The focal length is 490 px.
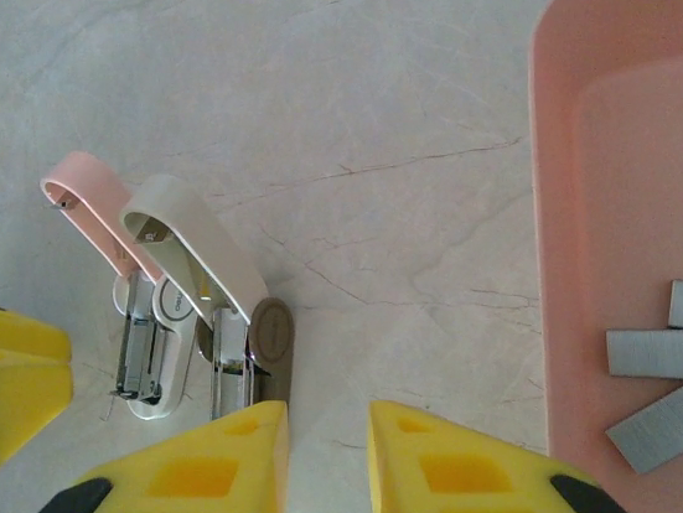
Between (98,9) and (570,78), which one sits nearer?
(570,78)

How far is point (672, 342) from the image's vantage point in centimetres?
12.8

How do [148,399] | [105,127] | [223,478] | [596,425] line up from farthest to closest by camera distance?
[105,127] > [148,399] > [596,425] > [223,478]

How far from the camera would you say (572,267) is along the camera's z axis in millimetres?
135

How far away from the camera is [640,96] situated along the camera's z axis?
145mm

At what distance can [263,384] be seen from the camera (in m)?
0.176

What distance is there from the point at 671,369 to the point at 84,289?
0.248 m

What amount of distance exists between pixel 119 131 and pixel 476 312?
8.30 inches

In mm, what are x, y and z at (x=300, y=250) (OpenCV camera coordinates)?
(-16, -2, 192)

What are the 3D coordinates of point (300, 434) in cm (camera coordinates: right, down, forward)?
(-1.5, 6.4, 17.7)

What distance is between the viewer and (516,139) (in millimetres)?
162

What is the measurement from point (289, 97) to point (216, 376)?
0.119 metres

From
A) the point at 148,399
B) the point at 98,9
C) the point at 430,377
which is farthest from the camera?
the point at 98,9

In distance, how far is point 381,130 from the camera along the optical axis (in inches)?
7.30

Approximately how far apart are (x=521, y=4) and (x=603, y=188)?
2.90 inches

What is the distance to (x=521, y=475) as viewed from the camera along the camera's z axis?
0.212 ft

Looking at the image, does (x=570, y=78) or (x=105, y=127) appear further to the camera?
(x=105, y=127)

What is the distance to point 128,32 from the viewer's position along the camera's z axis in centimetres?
27.1

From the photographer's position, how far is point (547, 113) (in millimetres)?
127

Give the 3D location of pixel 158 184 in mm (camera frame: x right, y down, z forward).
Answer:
(-54, -21, 141)

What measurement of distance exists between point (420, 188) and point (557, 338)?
3.03 inches

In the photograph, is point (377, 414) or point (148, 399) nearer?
point (377, 414)

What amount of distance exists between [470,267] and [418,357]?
0.034 metres
